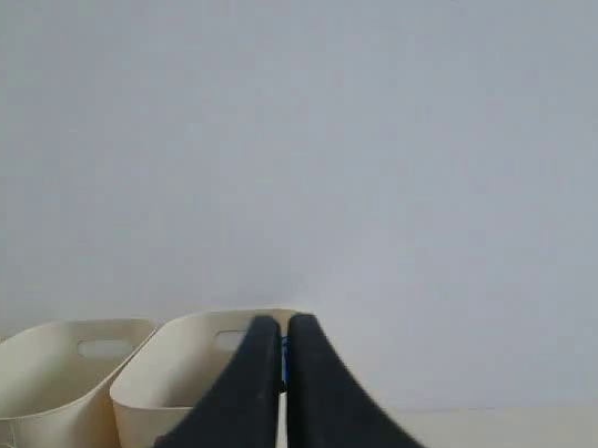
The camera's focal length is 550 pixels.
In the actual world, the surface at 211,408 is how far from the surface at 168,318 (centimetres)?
About 65.8 centimetres, straight-line.
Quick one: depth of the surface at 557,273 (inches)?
Roughly 26.7 inches from the viewpoint.
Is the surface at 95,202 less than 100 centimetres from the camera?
Yes.
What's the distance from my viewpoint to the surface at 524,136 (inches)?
Somewhere near 25.6 inches.
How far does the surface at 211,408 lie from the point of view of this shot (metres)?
Roughly 0.079 metres.
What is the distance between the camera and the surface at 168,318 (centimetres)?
That's 71.1 centimetres.
